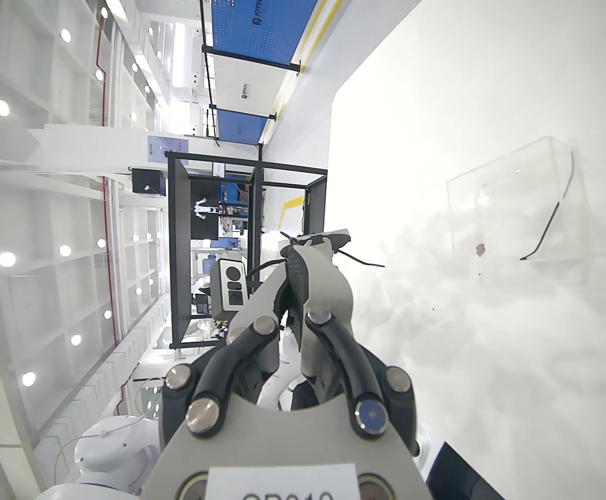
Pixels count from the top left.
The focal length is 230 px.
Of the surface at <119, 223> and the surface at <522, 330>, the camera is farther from the surface at <119, 223>.
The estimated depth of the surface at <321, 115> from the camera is 7 feet.
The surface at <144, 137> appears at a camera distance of 12 feet.
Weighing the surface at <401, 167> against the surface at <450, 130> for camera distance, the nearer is the surface at <450, 130>.
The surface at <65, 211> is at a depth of 10 feet.
